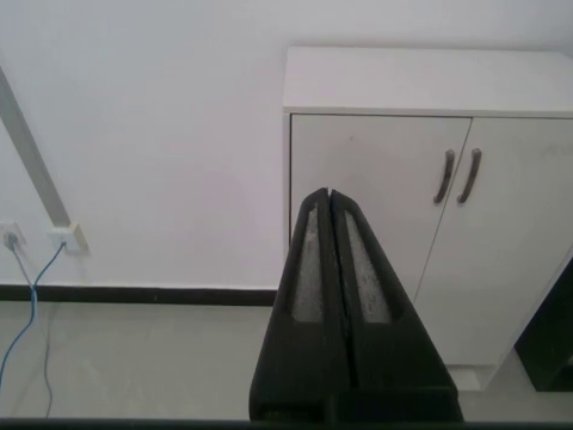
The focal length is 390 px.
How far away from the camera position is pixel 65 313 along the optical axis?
123.0 cm

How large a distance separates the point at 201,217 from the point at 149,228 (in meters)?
0.147

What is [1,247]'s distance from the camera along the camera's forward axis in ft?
3.679

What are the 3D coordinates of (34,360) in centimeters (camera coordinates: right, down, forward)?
(-72.0, 41.4, 112.8)

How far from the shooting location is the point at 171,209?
1016mm

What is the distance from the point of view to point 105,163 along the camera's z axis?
92.7 centimetres

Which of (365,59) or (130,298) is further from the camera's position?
(130,298)

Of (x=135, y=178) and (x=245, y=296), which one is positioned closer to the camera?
(x=135, y=178)

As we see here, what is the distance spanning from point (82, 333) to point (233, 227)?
0.584 m

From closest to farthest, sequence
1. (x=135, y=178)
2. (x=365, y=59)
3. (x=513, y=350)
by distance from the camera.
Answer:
(x=365, y=59)
(x=135, y=178)
(x=513, y=350)

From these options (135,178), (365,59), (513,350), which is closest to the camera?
(365,59)

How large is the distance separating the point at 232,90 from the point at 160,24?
173mm

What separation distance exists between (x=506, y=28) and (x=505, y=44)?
1.22 inches

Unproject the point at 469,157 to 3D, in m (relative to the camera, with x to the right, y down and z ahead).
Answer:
(0.267, -0.084, 0.567)

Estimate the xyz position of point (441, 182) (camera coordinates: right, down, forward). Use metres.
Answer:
(0.237, -0.050, 0.597)

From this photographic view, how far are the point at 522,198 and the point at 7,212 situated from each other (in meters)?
1.177

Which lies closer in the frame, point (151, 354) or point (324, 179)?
point (324, 179)

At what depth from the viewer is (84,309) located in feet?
4.067

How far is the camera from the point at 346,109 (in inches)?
20.30

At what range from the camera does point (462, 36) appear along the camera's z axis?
73.6 centimetres

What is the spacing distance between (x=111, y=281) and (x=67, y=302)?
196 millimetres

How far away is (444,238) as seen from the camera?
671 millimetres

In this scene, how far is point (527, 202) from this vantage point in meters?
0.615
